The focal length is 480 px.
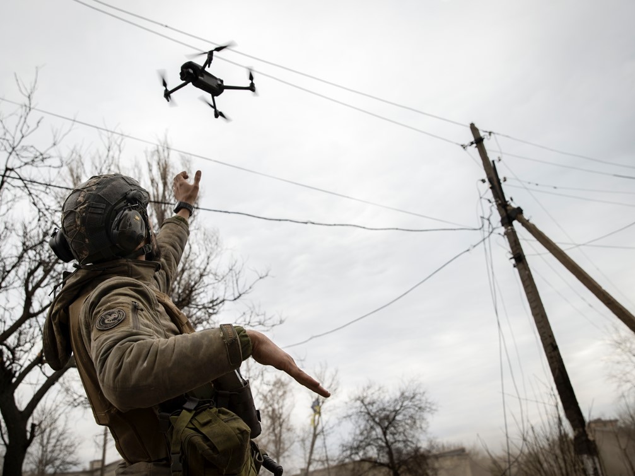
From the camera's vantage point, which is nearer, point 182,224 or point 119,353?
point 119,353

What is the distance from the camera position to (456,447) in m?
42.6

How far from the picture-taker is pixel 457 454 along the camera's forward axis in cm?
4073

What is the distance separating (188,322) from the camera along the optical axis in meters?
2.09

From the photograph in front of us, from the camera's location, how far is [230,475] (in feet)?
5.28

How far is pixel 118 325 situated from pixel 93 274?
0.53m

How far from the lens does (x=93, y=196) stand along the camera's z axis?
6.64ft

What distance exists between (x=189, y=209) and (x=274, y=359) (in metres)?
1.82

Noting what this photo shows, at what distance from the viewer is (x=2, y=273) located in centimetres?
859

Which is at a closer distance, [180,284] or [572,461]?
[572,461]

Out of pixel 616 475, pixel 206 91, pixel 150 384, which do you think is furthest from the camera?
pixel 616 475

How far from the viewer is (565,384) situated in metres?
9.71

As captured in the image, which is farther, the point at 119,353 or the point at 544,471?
the point at 544,471

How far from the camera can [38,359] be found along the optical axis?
28.0 ft

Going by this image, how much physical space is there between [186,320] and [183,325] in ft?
0.25

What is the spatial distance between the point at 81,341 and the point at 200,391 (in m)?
0.51

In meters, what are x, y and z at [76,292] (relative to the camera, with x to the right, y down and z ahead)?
(-0.99, 0.22, 1.94)

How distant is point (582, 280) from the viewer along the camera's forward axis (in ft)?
30.7

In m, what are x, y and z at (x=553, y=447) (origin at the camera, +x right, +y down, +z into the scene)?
(2.29, 2.03, 4.71)

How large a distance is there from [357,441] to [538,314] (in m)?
14.1

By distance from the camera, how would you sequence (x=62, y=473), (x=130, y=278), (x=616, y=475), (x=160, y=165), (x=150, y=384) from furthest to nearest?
(x=62, y=473) → (x=160, y=165) → (x=616, y=475) → (x=130, y=278) → (x=150, y=384)

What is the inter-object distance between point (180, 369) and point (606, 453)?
12612 mm

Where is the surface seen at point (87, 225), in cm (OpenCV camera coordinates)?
(-96, -5, 198)
